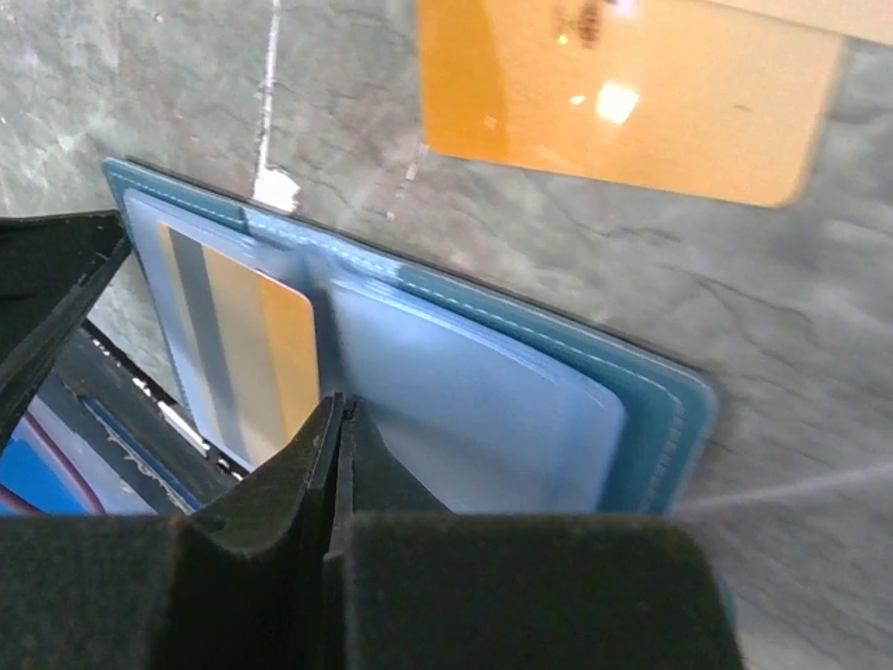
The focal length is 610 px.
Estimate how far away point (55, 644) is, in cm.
2.9
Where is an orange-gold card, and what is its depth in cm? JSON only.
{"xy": [657, 94], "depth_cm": 7.6}
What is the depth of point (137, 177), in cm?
16.6
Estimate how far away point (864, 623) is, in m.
0.10
